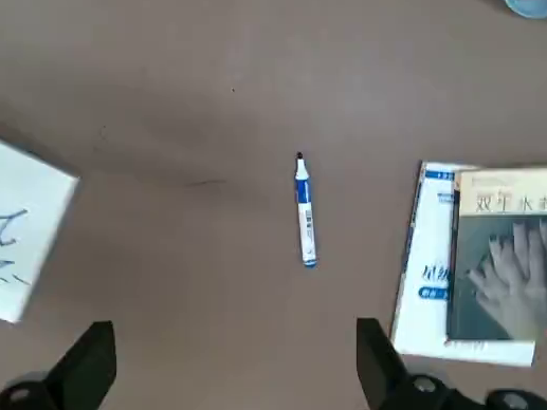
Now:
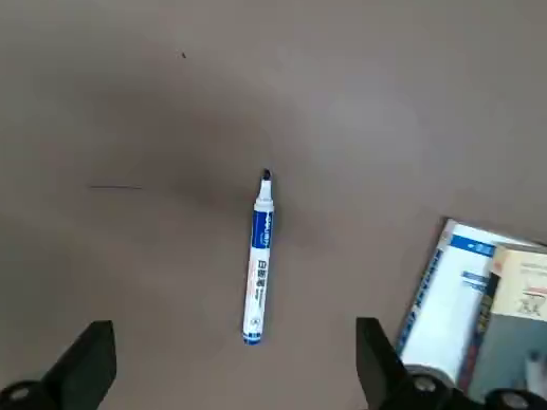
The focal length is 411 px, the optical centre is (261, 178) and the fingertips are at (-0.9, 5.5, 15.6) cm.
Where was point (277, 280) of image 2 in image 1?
[319, 221]
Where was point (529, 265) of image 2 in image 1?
[477, 180]
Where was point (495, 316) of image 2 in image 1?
[462, 217]
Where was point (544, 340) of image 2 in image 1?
[497, 226]
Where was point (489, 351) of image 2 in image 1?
[463, 241]
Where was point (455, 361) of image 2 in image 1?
[445, 253]
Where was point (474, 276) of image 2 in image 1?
[445, 194]
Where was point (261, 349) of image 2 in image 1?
[318, 269]
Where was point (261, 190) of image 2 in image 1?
[298, 166]
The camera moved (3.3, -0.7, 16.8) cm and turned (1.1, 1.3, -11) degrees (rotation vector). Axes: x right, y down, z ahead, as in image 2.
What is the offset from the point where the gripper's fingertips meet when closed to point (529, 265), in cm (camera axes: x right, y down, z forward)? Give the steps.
Same point in image 1: (477, 180)
Lens distortion: small
Without the rotation = (477, 180) rotated by (-1.1, -1.3, 11) degrees = (461, 228)
Disparity in x = 461 − 529 = -68 px
Pixels from centre = 461 − 261 = 200 px
Depth = (focal length × move right − pixels from centre × move ahead) ÷ disparity = (411 × 3.3 − 200 × 16.8) ÷ (-68) = (1356.3 − 3360) ÷ (-68) = -2003.7 ÷ (-68) = 29.5 cm
Right of the camera ≈ 19.5 cm
Down from the camera ≈ 6.3 cm
From the fingertips = (right, down, depth) − fingertips = (19.5, 6.3, 29.5) − (-0.9, 5.5, 15.6) = (20.4, 0.8, 13.9) cm
Between the fingers? no
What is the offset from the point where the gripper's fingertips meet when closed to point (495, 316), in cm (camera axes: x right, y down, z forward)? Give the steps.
Same point in image 1: (462, 217)
Lens distortion: small
Without the rotation = (462, 217) rotated by (-1.1, -1.3, 11) degrees = (439, 261)
Disparity in x = 439 − 495 = -56 px
Pixels from centre = 439 − 261 = 178 px
Depth = (focal length × move right − pixels from centre × move ahead) ÷ disparity = (411 × 3.3 − 178 × 16.8) ÷ (-56) = (1356.3 − 2990.4) ÷ (-56) = -1634.1 ÷ (-56) = 29.2 cm
Right of the camera ≈ 16.9 cm
Down from the camera ≈ 9.9 cm
From the fingertips = (right, down, depth) − fingertips = (16.9, 9.9, 29.2) − (-0.9, 5.5, 15.6) = (17.8, 4.4, 13.6) cm
Between the fingers? no
